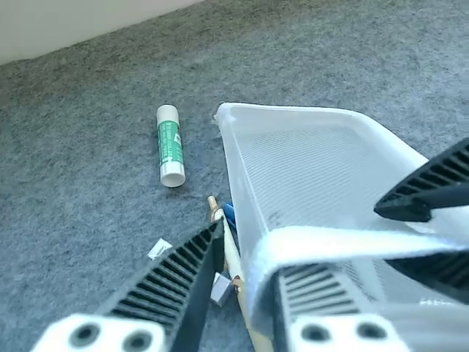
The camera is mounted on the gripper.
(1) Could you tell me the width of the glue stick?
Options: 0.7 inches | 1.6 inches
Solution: 0.7 inches
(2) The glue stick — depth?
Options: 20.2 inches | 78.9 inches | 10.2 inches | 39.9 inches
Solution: 10.2 inches
